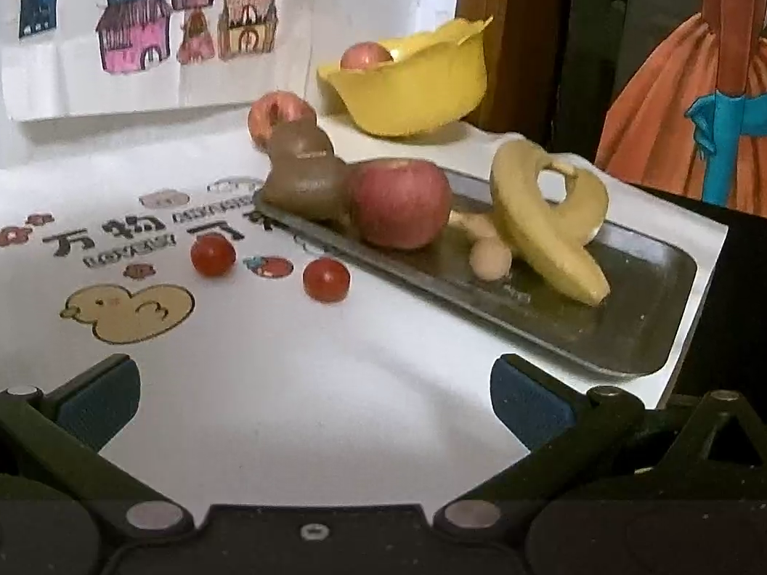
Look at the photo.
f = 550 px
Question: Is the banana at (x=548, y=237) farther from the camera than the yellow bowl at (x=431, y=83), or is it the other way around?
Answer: yellow bowl

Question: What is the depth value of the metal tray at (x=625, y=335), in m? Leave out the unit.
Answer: 0.272

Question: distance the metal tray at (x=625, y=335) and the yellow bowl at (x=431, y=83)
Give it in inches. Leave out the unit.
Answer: 13.8

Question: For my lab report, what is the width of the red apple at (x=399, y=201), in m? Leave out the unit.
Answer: 0.065

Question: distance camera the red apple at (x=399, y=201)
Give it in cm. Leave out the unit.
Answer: 34.0

